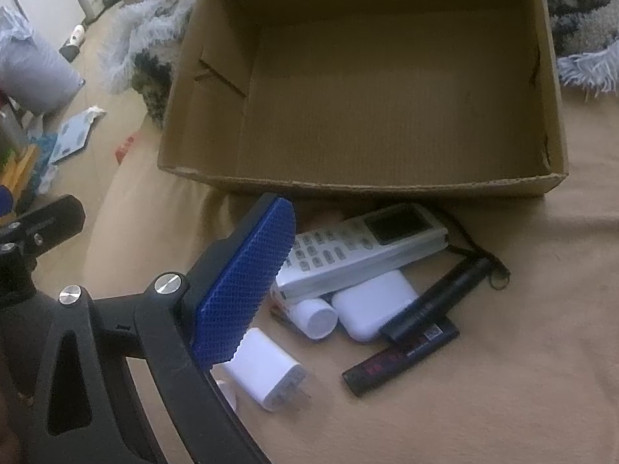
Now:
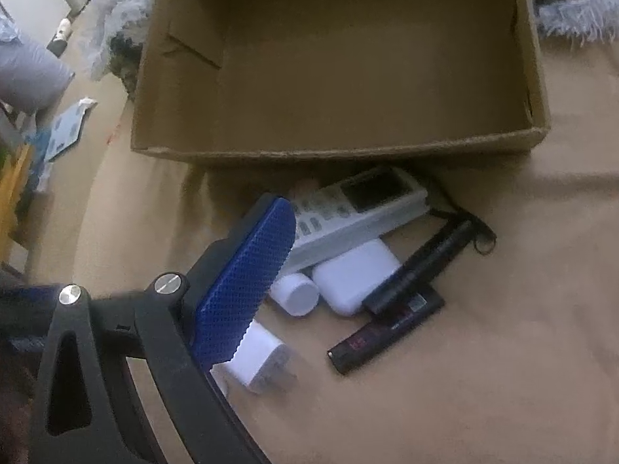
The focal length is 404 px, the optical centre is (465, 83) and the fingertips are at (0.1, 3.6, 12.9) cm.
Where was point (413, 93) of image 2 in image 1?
[436, 135]
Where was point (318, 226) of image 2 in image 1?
[342, 255]
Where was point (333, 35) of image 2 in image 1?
[360, 74]
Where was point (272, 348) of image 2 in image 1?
[287, 368]
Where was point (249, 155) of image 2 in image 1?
[275, 183]
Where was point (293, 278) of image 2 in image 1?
[313, 303]
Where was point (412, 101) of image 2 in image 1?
[435, 144]
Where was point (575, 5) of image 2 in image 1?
[591, 58]
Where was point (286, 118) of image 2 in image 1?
[311, 151]
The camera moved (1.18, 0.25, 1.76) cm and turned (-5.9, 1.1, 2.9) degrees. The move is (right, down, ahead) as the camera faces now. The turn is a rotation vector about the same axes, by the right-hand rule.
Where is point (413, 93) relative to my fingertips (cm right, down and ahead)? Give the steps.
Match in image 1: (436, 135)
Lens distortion: small
Without the rotation = (436, 135) rotated by (5.9, -1.1, -2.9) degrees = (430, 95)
Shift in x = 430 - 413 = 17 px
Pixels from centre = 430 - 465 = -35 px
Depth = (focal length * move right - pixels from centre * move ahead) / shift = (404 * 1.18 - (-35) * 1.76) / 17 = (476.72 - (-61.6)) / 17 = 538.32 / 17 = 31.7 cm
Right of the camera = (x - centre x) * depth / focal length = (413 - 465) * 31.7 / 404 = -4.1 cm
Down from the camera = (y - centre y) * depth / focal length = (93 - 83) * 31.7 / 404 = 0.8 cm
From the fingertips = (right, down, depth) - fingertips = (-4.1, 0.8, 31.7) - (0.1, 3.6, 12.9) = (-4.2, -2.8, 18.8) cm
Between the fingers? no
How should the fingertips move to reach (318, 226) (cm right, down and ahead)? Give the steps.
Match in image 1: (342, 255)
Lens distortion: too large to triangulate
Depth ≈ 22.3 cm
Right of the camera ≈ -8.9 cm
Down from the camera ≈ 8.7 cm
From the fingertips = (right, down, depth) - fingertips = (-8.9, 8.7, 22.3) - (0.1, 3.6, 12.9) = (-9.0, 5.1, 9.4) cm
Between the fingers? no
